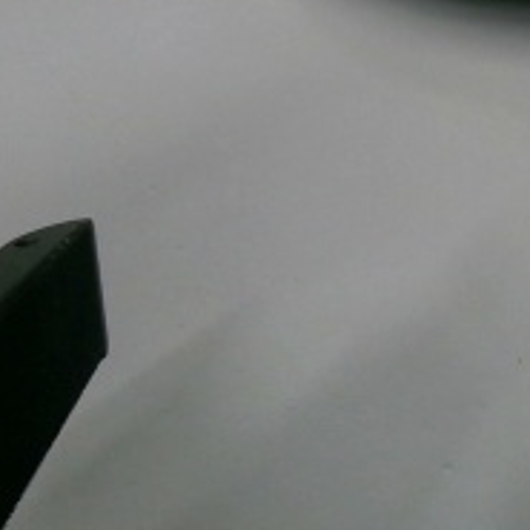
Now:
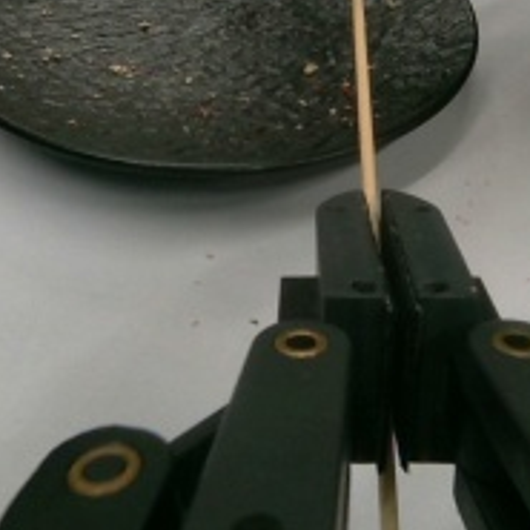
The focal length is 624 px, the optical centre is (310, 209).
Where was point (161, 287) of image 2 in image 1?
out of view
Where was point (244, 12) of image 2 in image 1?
out of view
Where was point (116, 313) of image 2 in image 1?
[512, 115]
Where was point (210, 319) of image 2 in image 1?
out of view
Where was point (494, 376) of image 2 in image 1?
on the gripper
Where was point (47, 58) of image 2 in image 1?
out of view
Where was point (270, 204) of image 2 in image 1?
out of view
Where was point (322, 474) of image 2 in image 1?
on the gripper
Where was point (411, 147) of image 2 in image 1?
out of view
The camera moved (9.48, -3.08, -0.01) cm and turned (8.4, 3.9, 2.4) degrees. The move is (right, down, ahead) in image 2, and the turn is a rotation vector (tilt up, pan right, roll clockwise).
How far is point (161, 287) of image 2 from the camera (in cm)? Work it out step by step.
Same point in image 1: out of view, so can't triangulate
Depth by eye ≈ 17.7 cm
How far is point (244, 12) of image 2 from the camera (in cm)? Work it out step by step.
Same point in image 1: out of view, so can't triangulate
Depth by eye ≈ 26.6 cm
